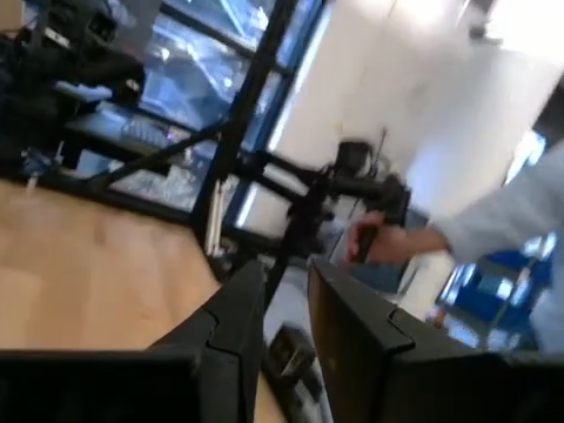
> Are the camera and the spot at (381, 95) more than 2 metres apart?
Yes
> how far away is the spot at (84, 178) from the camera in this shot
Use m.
As far as I can tell, the spot at (84, 178) is 0.68 metres from the camera.
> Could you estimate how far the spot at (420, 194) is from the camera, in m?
In camera coordinates, the spot at (420, 194) has a depth of 2.61 metres.
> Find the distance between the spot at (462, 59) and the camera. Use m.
Looking through the camera, the spot at (462, 59) is about 2.44 metres away.
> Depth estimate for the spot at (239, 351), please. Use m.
The z-distance from the camera to the spot at (239, 351) is 0.06 metres.
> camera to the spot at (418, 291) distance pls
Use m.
As far as I can tell, the spot at (418, 291) is 2.71 metres from the camera.
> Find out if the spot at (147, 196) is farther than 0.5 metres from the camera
Yes
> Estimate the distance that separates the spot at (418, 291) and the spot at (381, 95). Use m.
The straight-line distance between the spot at (418, 291) and the spot at (381, 95) is 1.35 metres.
